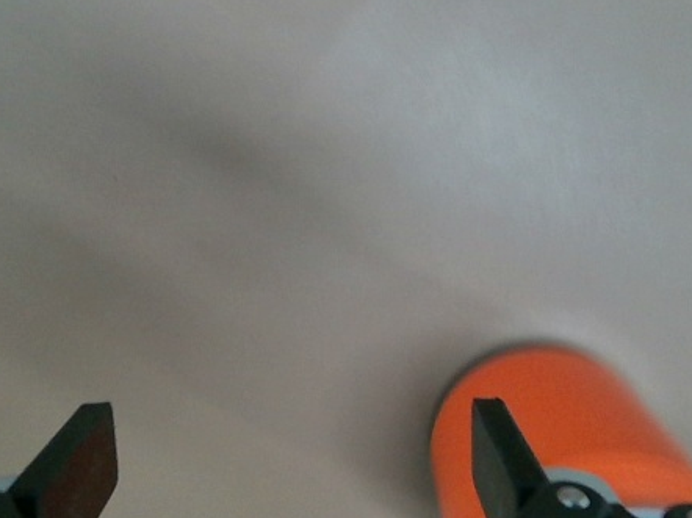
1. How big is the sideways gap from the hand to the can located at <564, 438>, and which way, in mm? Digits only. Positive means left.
-153
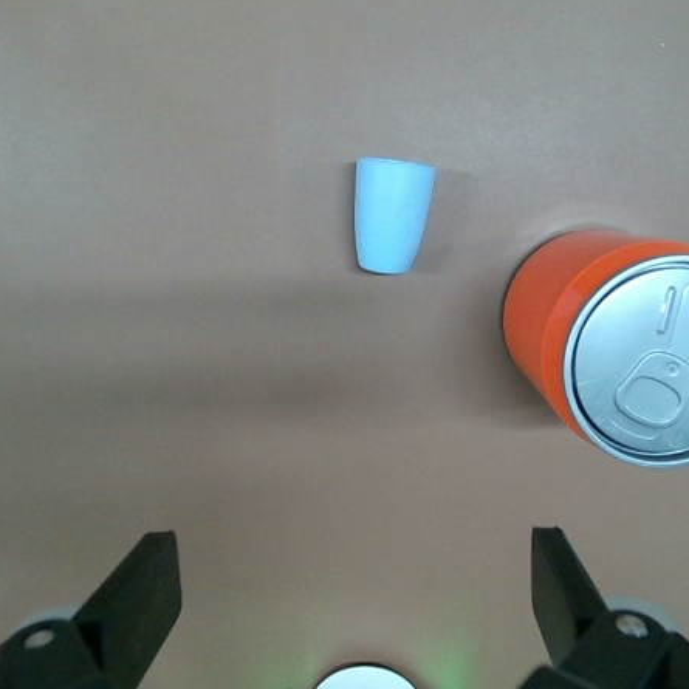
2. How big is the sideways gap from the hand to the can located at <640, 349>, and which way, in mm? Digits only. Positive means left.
-197
